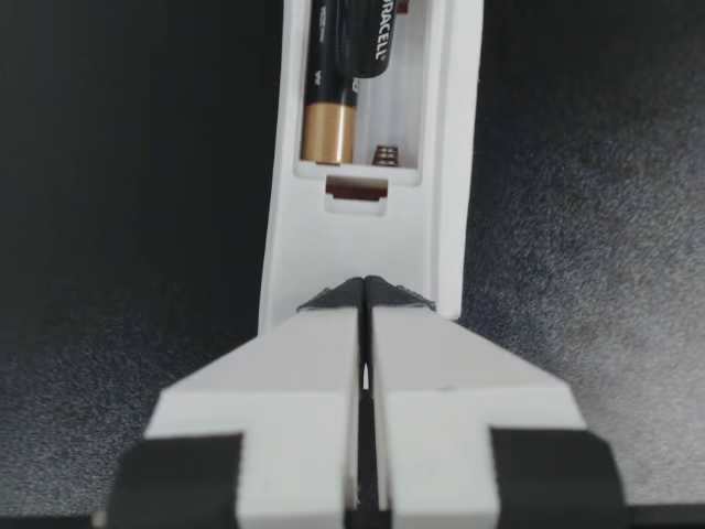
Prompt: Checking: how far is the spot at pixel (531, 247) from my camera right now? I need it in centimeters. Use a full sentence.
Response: The estimated depth of the spot at pixel (531, 247) from the camera is 20.1 cm.

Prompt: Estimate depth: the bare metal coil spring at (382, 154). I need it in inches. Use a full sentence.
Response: The camera sees the bare metal coil spring at (382, 154) at a depth of 7.4 in.

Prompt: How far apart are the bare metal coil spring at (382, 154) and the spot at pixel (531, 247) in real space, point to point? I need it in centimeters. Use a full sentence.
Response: The actual distance between the bare metal coil spring at (382, 154) and the spot at pixel (531, 247) is close to 5.1 cm.

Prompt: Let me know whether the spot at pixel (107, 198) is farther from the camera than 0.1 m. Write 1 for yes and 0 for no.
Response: 1

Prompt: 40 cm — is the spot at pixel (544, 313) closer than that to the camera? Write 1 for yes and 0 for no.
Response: 1

